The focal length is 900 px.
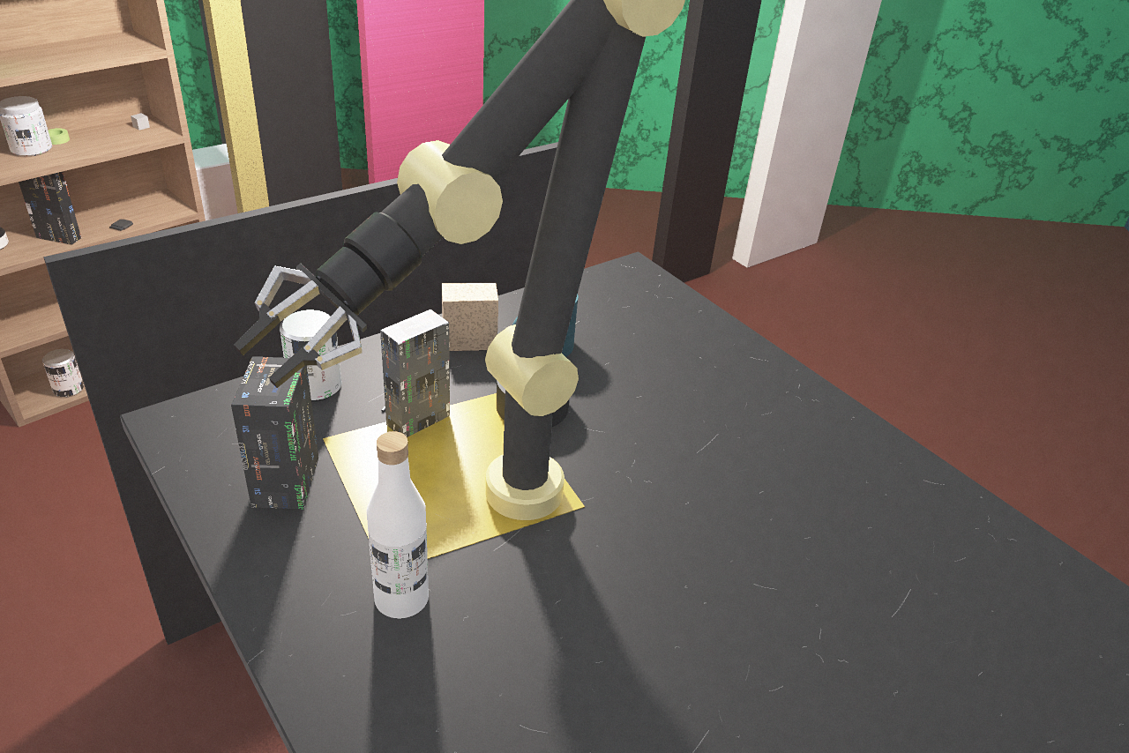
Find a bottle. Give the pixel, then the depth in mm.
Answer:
[397,533], 908 mm

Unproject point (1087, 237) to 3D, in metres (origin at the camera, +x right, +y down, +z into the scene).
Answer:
(2.085, -0.553, 3.602)

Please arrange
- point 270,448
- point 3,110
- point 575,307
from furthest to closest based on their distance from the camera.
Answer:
1. point 3,110
2. point 575,307
3. point 270,448

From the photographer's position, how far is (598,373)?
4.498ft

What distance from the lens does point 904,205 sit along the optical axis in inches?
144.62

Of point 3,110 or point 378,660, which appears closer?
point 378,660

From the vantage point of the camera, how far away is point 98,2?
2.13 m

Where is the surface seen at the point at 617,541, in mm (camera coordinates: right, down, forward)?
(65, 201, 1101)

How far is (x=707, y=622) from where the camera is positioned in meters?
1.01

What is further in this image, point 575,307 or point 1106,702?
point 575,307

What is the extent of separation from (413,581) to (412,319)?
36.0 centimetres

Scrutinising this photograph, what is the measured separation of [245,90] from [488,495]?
1643 millimetres

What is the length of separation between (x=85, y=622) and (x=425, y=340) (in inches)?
47.29

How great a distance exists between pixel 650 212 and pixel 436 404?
2431 mm

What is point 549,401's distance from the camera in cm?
101.8

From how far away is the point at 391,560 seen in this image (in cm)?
93.2

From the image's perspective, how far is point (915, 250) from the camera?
11.191 ft

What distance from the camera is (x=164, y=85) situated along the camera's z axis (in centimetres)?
219.8
